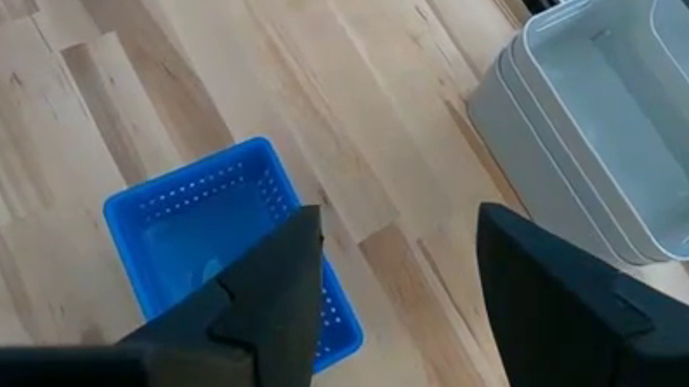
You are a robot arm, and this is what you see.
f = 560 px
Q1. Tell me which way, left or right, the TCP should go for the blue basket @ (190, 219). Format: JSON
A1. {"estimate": "left"}

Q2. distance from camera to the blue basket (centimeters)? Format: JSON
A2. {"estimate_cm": 42.2}

